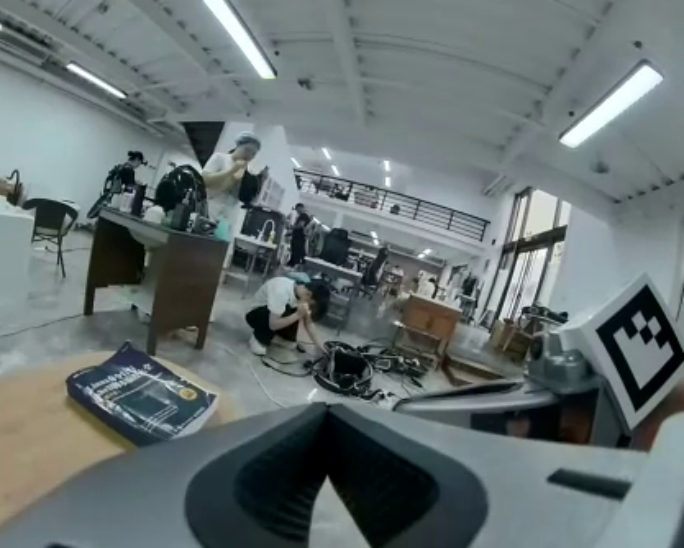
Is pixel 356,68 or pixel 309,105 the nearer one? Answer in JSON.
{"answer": "pixel 356,68"}
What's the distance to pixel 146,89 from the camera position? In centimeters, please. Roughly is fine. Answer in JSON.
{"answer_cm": 278}
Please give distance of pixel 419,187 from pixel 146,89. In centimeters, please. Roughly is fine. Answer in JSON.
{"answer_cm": 539}
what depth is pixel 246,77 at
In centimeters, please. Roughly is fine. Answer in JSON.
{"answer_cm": 274}
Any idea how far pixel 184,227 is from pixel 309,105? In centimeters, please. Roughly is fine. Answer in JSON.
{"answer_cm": 307}
